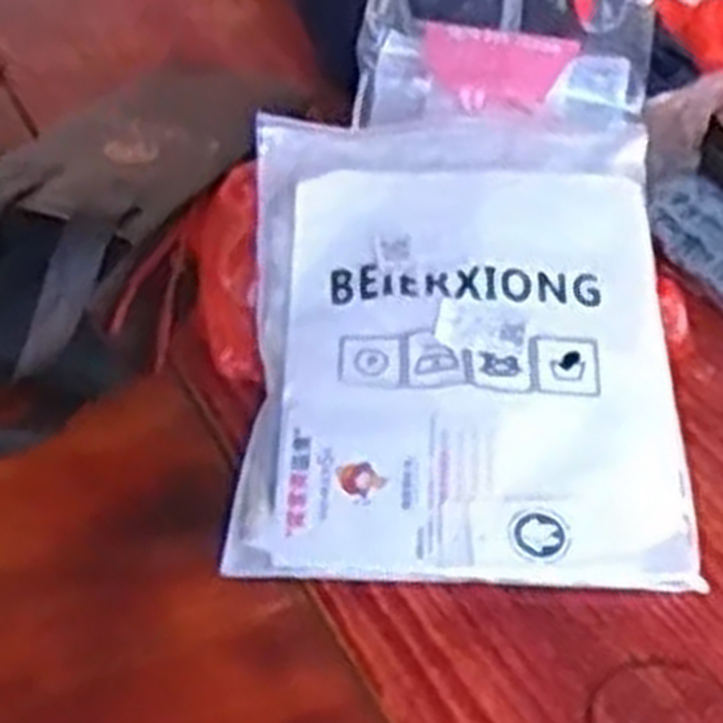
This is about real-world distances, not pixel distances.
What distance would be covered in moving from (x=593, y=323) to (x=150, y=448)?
244 mm

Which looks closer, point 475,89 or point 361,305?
point 361,305

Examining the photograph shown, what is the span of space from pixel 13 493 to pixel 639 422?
1.054ft

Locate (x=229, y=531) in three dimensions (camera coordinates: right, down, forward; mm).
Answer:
(-64, 83, 641)

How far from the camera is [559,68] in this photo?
0.83m

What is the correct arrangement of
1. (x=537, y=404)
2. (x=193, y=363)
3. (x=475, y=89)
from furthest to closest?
(x=475, y=89) → (x=193, y=363) → (x=537, y=404)

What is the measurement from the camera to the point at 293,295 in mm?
730

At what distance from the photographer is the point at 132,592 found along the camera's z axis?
0.62 metres

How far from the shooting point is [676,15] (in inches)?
43.24

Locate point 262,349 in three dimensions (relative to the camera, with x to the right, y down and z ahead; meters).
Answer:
(-0.054, -0.006, 0.722)

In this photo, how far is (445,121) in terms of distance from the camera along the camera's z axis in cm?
82.6

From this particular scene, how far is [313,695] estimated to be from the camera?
0.57 metres

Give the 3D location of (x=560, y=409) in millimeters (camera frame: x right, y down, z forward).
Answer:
(102, 25, 680)

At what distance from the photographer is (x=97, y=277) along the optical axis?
69.0cm

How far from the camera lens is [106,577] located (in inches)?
24.73

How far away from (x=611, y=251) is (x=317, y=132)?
0.20 m

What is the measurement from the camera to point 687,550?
2.095 feet

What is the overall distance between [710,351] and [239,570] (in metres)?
0.32

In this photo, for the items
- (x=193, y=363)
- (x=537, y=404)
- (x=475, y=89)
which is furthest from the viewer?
(x=475, y=89)

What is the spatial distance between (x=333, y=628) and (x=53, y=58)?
58.6 centimetres

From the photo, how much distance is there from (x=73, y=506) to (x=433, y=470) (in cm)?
18.3

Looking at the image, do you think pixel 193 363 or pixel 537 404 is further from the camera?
pixel 193 363
